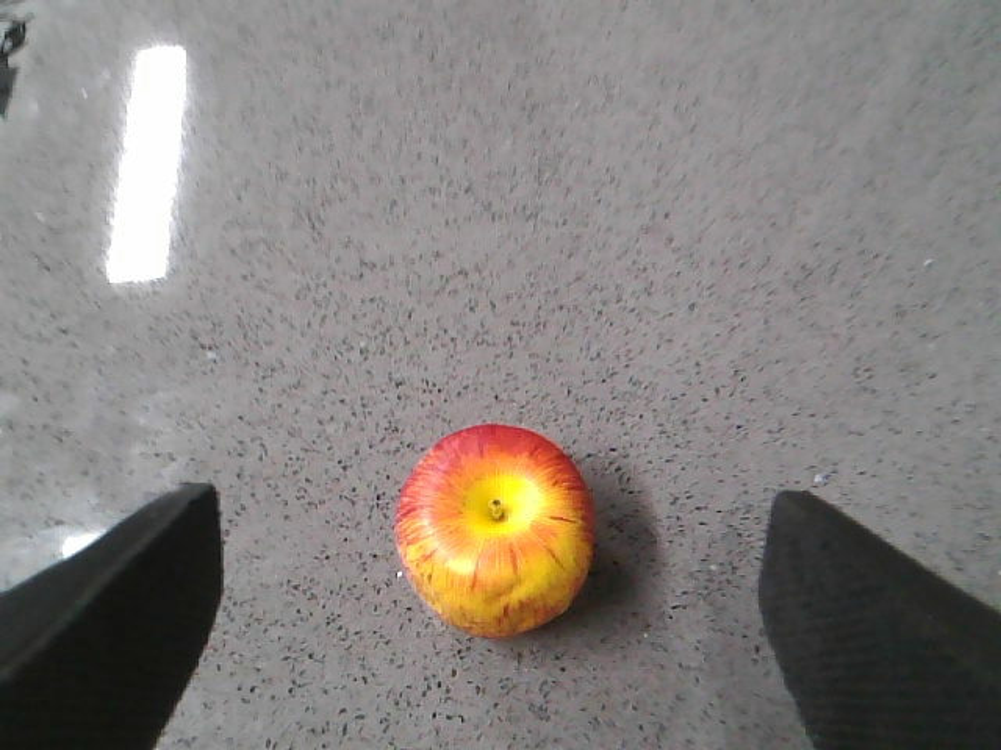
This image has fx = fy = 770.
width check, the apple vs 90 millimetres: is it wider
A: No B: Yes
A: No
